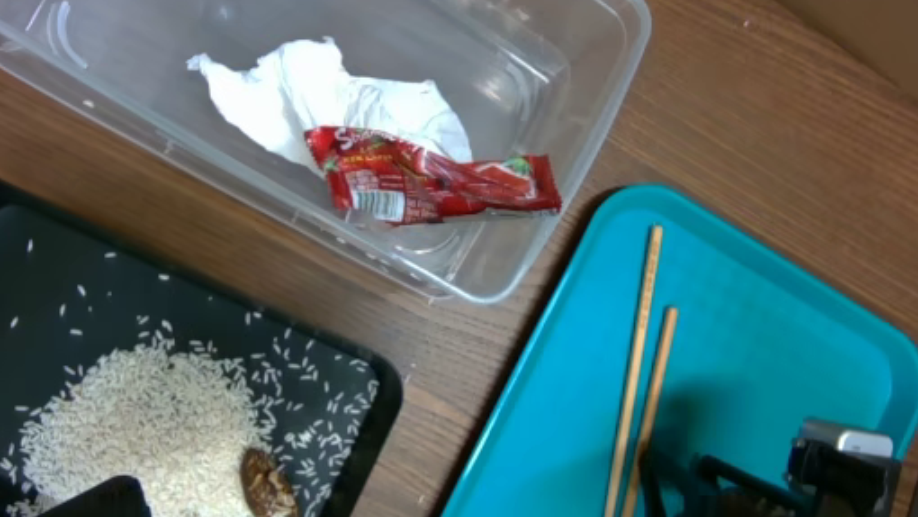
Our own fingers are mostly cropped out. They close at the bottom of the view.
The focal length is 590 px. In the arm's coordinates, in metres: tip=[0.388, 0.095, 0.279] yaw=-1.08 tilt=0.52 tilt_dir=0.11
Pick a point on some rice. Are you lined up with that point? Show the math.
Rice: pixel (153, 420)
Spot straight below the gripper: (336, 363)
Error right in the image ≈ -0.107 m
Error up in the image ≈ -0.033 m
Image right, in the arm's axes = (cos(yaw), sin(yaw)) = (cos(-1.08), sin(-1.08)) = (0.471, -0.882)
Image up, in the arm's axes = (-sin(yaw), cos(yaw)) = (0.882, 0.471)
Move = error right × image right + error up × image up = -0.107 × (0.471, -0.882) + (-0.033) × (0.882, 0.471) = (-0.080, 0.079) m
Goal = tip + move = (0.388, 0.095) + (-0.080, 0.079) = (0.308, 0.174) m
Distance to move = √((-0.080)² + 0.079²) = 0.112 m
Lined up (within 0.02 m)? 0.112 ≥ 0.02, so no
